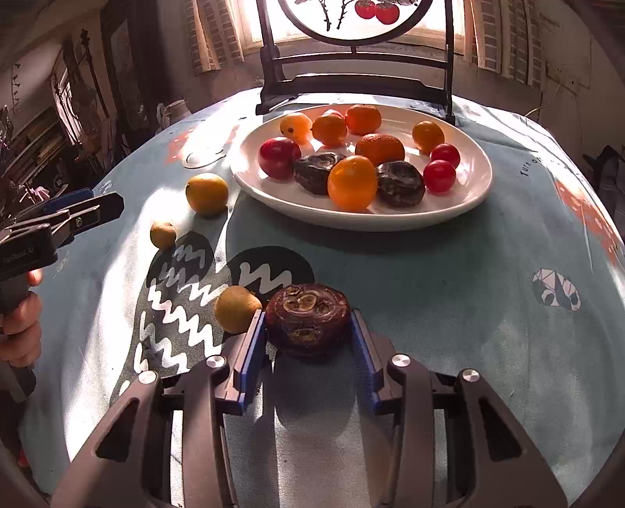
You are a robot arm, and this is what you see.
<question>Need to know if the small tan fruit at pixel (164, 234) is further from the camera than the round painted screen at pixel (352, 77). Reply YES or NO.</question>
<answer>NO.</answer>
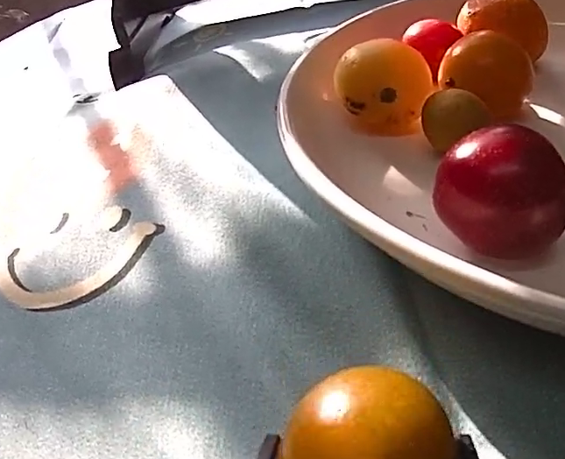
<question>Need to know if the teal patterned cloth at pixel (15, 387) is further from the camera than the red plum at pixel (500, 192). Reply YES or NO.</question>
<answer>YES.</answer>
